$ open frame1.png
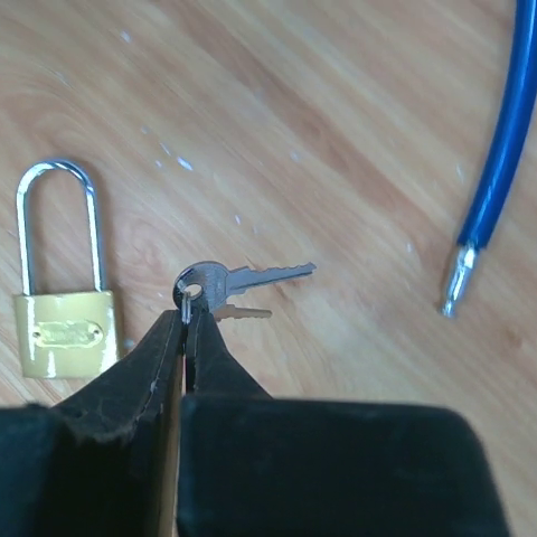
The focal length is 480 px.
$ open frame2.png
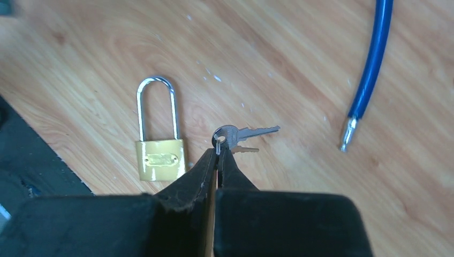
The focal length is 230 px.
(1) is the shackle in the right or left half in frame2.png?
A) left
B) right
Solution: A
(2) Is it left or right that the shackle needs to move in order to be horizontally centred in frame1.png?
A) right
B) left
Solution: A
